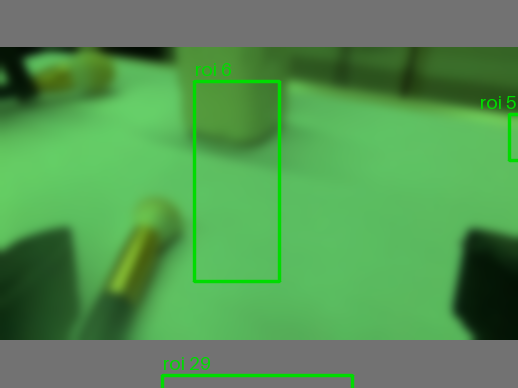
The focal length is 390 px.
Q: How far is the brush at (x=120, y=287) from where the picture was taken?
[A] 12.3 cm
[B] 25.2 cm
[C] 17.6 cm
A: [C]
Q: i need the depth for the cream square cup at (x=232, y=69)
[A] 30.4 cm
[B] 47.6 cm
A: [A]
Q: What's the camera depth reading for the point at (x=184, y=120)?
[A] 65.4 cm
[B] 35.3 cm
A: [B]
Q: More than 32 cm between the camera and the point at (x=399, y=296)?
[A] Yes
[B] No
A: [B]
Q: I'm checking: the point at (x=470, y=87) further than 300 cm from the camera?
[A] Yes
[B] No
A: [B]
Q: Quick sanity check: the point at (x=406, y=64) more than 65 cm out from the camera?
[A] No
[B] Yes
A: [B]
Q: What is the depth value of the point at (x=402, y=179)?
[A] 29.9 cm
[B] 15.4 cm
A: [A]
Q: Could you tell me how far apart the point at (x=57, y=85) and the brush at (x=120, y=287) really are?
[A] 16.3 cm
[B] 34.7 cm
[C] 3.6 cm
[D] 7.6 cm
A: [B]
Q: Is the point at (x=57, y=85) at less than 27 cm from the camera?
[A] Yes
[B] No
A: [B]
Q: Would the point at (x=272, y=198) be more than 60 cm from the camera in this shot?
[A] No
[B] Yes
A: [A]
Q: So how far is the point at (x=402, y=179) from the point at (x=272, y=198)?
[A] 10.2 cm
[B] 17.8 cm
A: [A]
